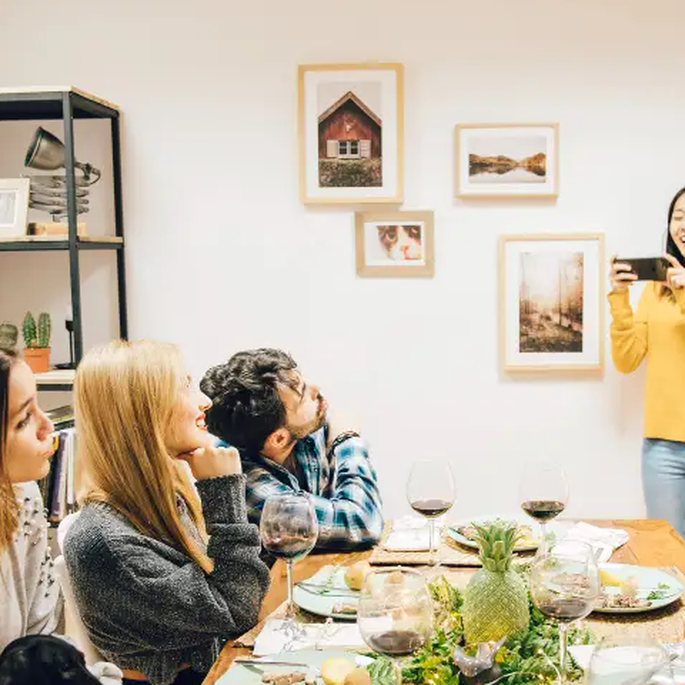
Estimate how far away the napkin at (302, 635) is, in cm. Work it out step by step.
Endpoints: (253, 646), (364, 640)
Actual span ≈ 18.1 cm
Span in pixels = √((364 − 253)² + (646 − 640)²) = 111 px
Focal length ≈ 1030 px
Depth = focal length × actual span ÷ span in pixels = 1030 × 18.1 ÷ 111 = 168.0 cm
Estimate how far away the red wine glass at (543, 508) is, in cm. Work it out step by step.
Endpoints: (537, 463), (543, 553)
Actual span ≈ 16.1 cm
Span in pixels = √((543 − 537)² + (553 − 463)²) = 90 px
Depth = focal length × actual span ÷ span in pixels = 1030 × 16.1 ÷ 90 = 184.3 cm
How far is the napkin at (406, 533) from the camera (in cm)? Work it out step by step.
Endpoints: (381, 540), (432, 540)
Actual span ≈ 11.4 cm
Span in pixels = 432 − 381 = 51 px
Depth = focal length × actual span ÷ span in pixels = 1030 × 11.4 ÷ 51 = 230.2 cm
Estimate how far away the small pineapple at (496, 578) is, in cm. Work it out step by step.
Endpoints: (482, 522), (500, 641)
Actual span ≈ 17.2 cm
Span in pixels = √((500 − 482)² + (641 − 522)²) = 120 px
Depth = focal length × actual span ÷ span in pixels = 1030 × 17.2 ÷ 120 = 147.6 cm
